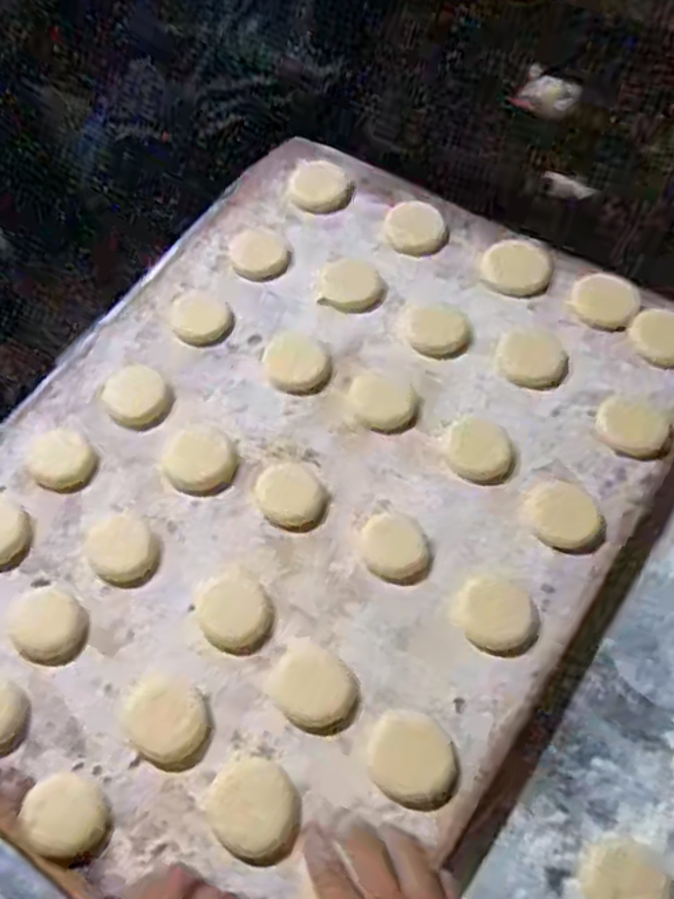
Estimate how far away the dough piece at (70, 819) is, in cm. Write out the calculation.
Edge pixels: (64, 771), (64, 866)
True size ≈ 5.6 cm
Apparent size = 866 - 771 = 95 px
Focal length ≈ 790 px
Distance = focal length · true size / apparent size = 790 · 5.6 / 95 = 46.6 cm
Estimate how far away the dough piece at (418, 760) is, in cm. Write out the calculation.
Edge pixels: (413, 711), (413, 810)
True size ≈ 5.9 cm
Apparent size = 810 - 711 = 99 px
Distance = focal length · true size / apparent size = 790 · 5.9 / 99 = 47.1 cm
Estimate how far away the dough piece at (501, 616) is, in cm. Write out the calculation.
Edge pixels: (451, 616), (539, 616)
True size ≈ 5.6 cm
Apparent size = 539 - 451 = 88 px
Distance = focal length · true size / apparent size = 790 · 5.6 / 88 = 50.3 cm
